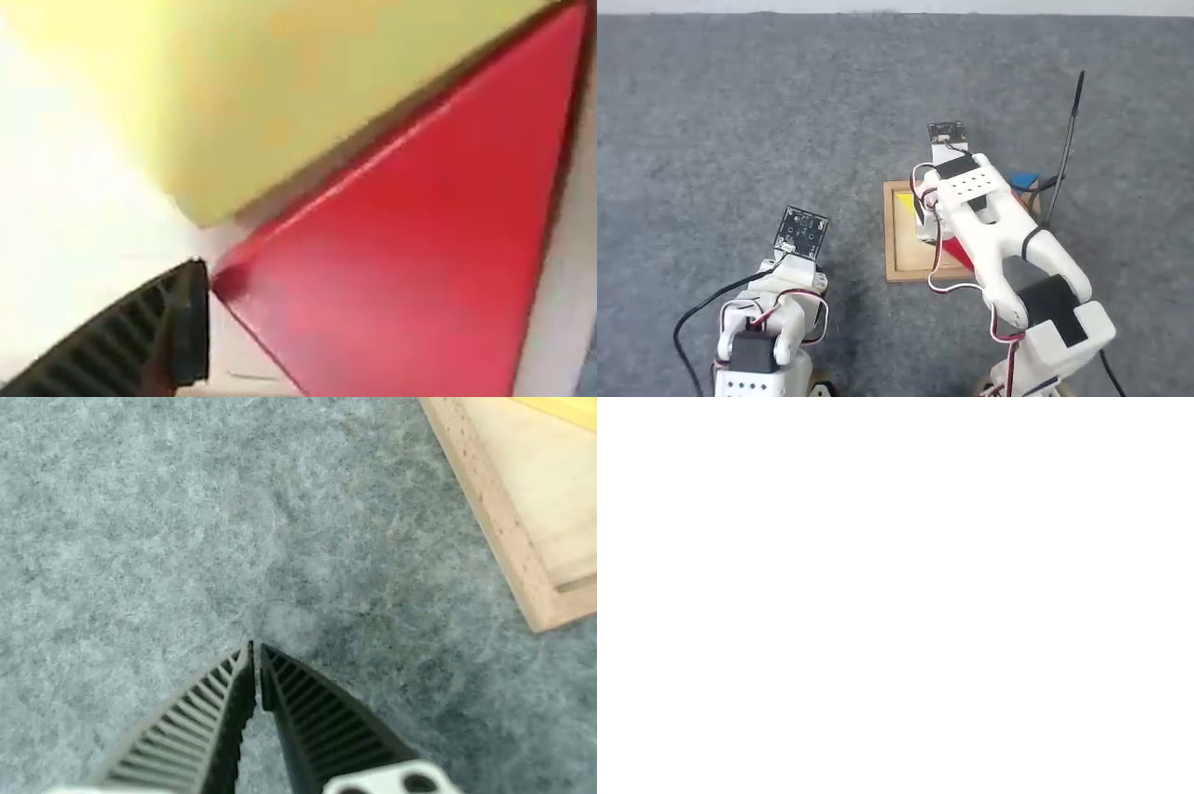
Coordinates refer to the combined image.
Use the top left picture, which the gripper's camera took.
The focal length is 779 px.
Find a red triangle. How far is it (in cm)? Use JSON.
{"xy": [431, 221], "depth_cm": 11.5}
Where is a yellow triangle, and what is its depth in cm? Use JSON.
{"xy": [226, 32], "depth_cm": 10.8}
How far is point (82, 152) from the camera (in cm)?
12.8
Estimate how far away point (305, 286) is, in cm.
11.8
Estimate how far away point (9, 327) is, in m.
0.14
